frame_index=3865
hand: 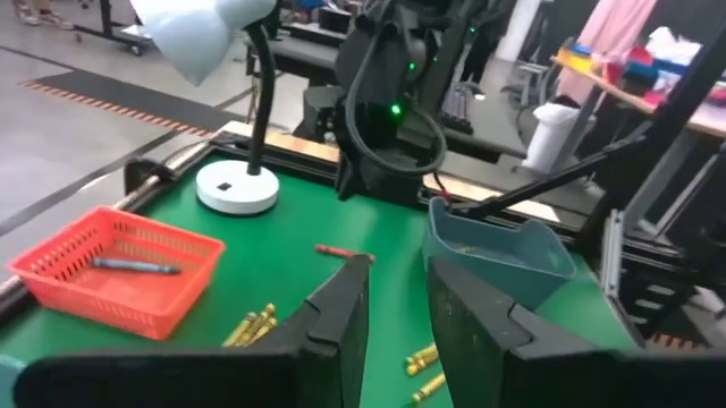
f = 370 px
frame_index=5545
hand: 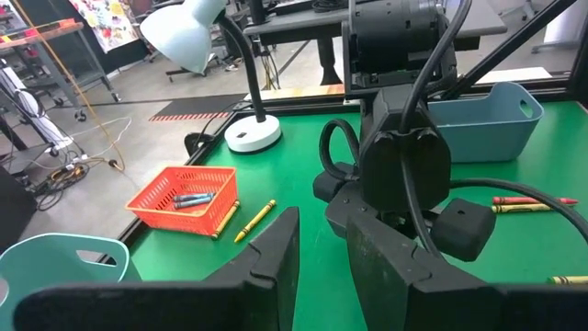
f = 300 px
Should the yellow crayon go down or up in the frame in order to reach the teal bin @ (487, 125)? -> up
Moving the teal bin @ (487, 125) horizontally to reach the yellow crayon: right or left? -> left
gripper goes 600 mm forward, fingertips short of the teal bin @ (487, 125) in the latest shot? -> no
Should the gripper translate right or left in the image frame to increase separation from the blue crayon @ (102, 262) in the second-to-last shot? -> right
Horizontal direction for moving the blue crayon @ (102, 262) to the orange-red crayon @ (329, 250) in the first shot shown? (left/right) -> right
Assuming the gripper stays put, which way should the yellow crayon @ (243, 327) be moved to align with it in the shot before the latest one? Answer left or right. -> right
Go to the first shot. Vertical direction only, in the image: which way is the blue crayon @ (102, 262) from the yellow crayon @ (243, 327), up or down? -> up
